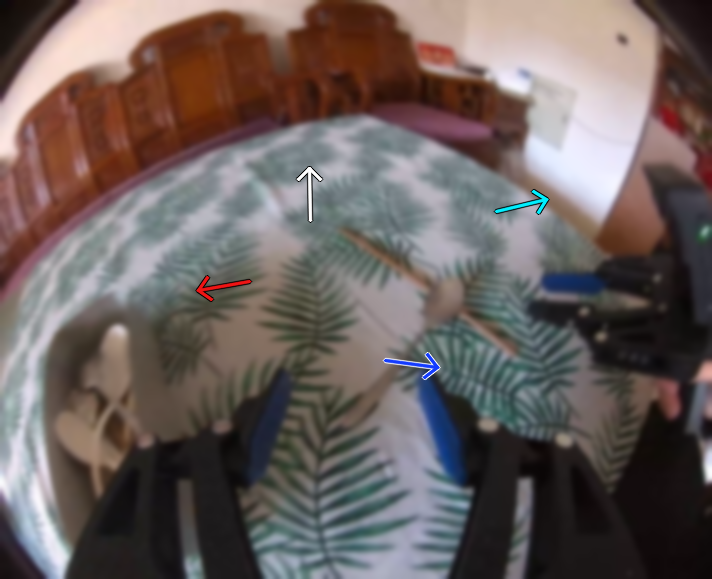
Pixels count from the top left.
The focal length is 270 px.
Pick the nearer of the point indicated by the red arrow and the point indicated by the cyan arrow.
the point indicated by the red arrow

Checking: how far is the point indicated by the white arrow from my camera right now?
380 millimeters

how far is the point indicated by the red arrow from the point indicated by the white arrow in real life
258 millimeters

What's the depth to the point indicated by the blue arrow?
186 millimeters

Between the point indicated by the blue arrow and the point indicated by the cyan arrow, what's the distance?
1759 millimeters

